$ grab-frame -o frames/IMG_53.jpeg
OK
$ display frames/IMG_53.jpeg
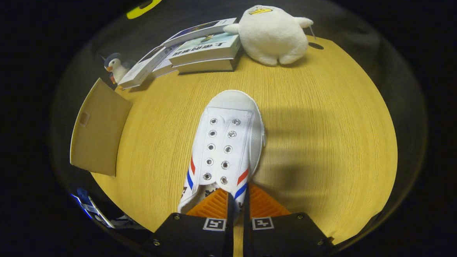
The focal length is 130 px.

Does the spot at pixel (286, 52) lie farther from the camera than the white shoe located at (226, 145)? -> Yes
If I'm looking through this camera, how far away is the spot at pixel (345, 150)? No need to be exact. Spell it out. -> Fourteen centimetres
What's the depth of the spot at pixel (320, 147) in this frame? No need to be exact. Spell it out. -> Fifteen centimetres
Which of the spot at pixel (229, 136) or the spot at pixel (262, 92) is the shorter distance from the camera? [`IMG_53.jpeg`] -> The spot at pixel (229, 136)
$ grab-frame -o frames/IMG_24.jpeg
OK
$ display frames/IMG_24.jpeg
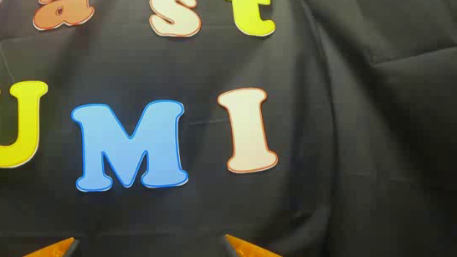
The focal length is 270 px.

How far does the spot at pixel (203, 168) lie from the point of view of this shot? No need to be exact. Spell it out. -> Eighty-nine centimetres
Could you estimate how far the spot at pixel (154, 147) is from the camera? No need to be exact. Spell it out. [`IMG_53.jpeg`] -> Twenty-four centimetres
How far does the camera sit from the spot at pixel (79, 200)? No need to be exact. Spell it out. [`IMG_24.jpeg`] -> Seventy-five centimetres
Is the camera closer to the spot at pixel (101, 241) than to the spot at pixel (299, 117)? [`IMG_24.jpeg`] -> Yes
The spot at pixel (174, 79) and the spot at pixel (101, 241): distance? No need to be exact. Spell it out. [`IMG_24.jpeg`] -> Sixty-seven centimetres
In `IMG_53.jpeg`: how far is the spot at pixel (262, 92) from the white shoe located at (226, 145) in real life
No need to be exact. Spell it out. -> Fourteen centimetres
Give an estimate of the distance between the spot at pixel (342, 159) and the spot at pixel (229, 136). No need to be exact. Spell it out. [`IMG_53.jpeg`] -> Eighteen centimetres
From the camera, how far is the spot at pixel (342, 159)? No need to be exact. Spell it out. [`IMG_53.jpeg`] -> Thirteen centimetres
